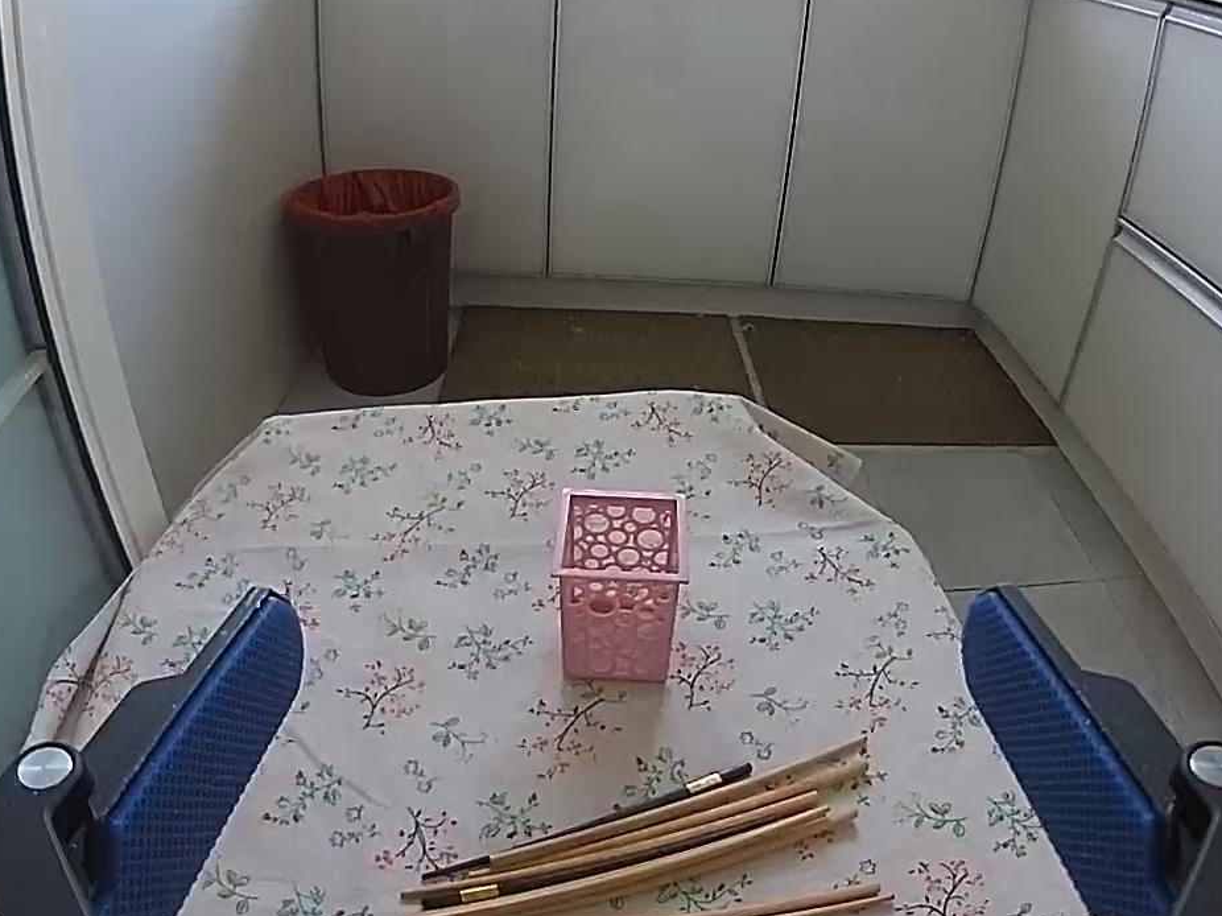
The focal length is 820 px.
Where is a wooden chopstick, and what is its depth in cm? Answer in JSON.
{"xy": [824, 821], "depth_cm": 40.8}
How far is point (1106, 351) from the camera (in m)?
1.044
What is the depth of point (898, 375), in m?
1.402
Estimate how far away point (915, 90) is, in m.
1.290
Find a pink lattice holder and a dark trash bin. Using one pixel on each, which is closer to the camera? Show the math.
Pink lattice holder: at (619, 541), depth ≈ 51.3 cm
Dark trash bin: at (370, 231), depth ≈ 108.8 cm
Comparison: 51.3 < 108.8
Closer to the camera: pink lattice holder
